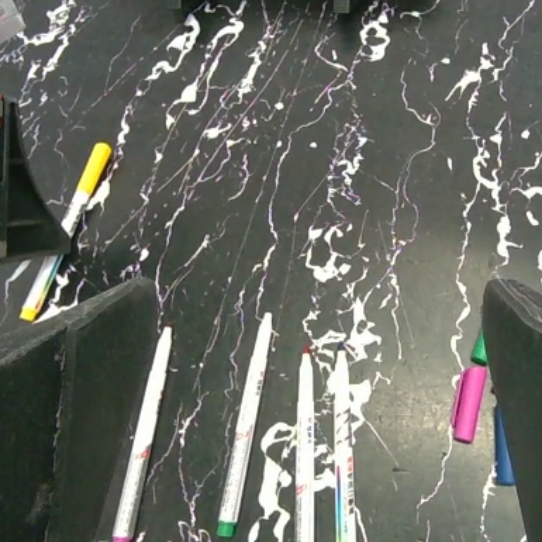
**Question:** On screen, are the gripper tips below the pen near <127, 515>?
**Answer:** no

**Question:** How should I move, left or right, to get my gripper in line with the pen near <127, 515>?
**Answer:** left

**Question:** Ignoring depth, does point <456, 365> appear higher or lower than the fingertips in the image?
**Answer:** lower

